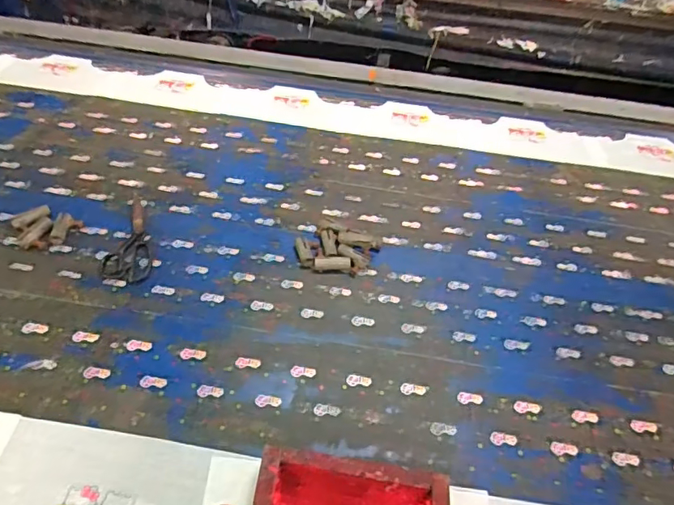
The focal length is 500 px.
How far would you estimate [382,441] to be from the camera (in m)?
0.63

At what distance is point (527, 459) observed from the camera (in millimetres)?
646

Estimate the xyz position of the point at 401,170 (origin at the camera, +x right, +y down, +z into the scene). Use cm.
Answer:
(13.1, -16.9, 105.0)

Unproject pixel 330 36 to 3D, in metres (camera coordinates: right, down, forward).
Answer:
(-0.026, -0.843, 1.965)

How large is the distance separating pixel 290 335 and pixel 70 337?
0.993ft

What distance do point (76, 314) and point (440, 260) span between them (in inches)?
22.66

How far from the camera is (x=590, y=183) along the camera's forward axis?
3.530 ft

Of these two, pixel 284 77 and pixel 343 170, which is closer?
pixel 343 170

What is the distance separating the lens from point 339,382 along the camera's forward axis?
2.243ft

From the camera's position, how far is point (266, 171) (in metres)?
1.00

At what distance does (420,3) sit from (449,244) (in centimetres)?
134.4

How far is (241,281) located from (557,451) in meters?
0.49

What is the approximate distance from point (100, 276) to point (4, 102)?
2.046 feet

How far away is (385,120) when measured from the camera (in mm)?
1189

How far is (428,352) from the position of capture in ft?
2.42

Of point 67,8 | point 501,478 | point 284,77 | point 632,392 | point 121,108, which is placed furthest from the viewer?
point 67,8

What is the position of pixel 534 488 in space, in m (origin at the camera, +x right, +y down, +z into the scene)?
(0.237, 0.285, 0.626)

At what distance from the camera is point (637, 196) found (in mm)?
1072

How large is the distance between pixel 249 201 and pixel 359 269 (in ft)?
0.83

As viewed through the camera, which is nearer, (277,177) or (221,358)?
(221,358)

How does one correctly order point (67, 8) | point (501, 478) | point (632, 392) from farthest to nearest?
point (67, 8)
point (632, 392)
point (501, 478)

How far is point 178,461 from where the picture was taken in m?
0.58

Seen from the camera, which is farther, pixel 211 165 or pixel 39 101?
pixel 39 101
